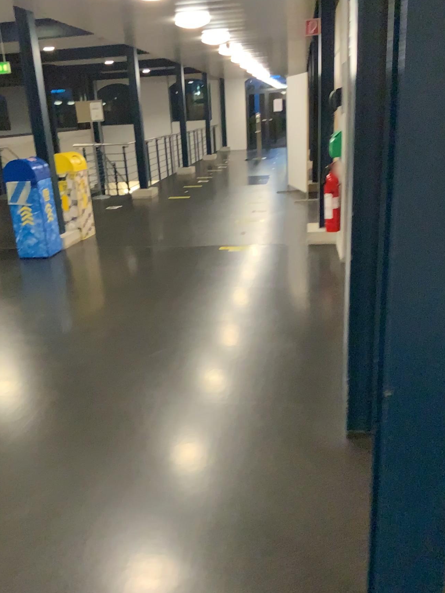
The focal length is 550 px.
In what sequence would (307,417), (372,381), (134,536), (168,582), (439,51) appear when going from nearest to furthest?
(439,51), (168,582), (134,536), (372,381), (307,417)

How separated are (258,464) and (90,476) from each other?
27.9 inches

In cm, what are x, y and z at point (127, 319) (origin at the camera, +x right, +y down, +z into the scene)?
(-71, 17, 405)

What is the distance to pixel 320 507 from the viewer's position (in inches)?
81.1

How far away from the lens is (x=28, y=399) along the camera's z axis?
9.68ft

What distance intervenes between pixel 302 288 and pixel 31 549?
10.1 ft

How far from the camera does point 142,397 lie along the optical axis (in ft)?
9.66

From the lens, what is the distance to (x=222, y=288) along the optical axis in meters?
4.61

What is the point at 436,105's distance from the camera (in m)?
1.00

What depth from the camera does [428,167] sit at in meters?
1.03

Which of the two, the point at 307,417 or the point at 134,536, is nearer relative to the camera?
the point at 134,536

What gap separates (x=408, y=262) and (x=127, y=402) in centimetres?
209

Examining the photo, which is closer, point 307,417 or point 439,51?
point 439,51

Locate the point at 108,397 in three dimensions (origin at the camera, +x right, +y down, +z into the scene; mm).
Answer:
(-613, 543, 2956)

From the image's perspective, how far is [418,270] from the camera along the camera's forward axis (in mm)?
1095

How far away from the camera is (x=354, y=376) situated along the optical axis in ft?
7.86

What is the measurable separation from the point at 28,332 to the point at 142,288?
3.65ft

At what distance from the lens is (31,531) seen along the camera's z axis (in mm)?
2012

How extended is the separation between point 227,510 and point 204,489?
0.16 metres

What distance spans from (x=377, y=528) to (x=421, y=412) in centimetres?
34

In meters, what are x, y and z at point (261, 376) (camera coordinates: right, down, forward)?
(0.22, 0.45, 3.11)

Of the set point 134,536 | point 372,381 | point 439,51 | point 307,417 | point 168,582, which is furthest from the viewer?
point 307,417
